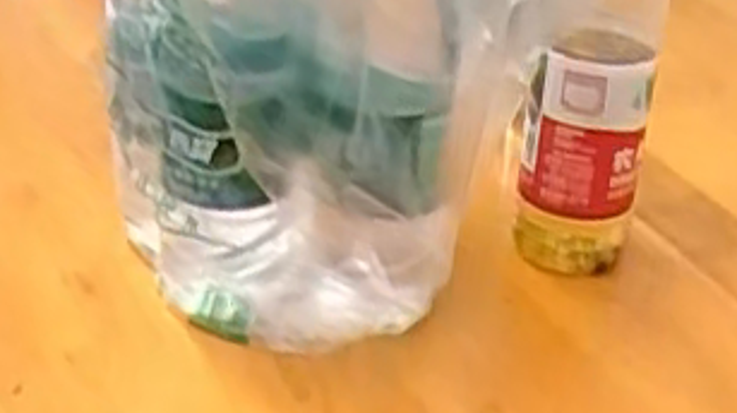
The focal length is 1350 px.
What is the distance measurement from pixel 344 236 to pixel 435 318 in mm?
78

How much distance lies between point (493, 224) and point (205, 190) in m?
0.181

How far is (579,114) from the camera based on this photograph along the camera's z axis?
65.1 centimetres

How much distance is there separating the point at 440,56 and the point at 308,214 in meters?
0.100

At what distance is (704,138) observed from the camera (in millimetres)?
869

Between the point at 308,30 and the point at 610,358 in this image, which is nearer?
the point at 308,30

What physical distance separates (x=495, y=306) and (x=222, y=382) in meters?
0.153

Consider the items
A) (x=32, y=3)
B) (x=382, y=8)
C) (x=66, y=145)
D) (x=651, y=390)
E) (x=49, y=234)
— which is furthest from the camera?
(x=32, y=3)

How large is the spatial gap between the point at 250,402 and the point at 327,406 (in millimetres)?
34

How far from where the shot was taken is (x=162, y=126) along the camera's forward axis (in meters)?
0.606

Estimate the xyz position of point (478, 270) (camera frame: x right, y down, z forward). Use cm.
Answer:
(5.7, 3.3, 70.4)

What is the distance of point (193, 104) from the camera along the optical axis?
582 mm

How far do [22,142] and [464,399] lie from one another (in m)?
0.333

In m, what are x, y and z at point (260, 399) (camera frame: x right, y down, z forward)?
(-0.048, 0.086, 0.601)

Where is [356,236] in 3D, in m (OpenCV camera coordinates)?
(-0.005, 0.013, 0.607)

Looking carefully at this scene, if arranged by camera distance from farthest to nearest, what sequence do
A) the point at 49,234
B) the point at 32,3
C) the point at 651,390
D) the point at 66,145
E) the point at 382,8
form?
the point at 32,3, the point at 66,145, the point at 49,234, the point at 651,390, the point at 382,8

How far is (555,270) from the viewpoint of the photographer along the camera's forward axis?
2.315 ft

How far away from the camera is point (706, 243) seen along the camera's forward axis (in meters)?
0.738

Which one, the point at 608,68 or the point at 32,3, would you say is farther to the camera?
the point at 32,3

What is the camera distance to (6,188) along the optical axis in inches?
29.67

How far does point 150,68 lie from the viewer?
60.2 centimetres

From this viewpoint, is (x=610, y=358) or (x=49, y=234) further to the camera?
(x=49, y=234)

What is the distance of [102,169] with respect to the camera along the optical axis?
76.4cm
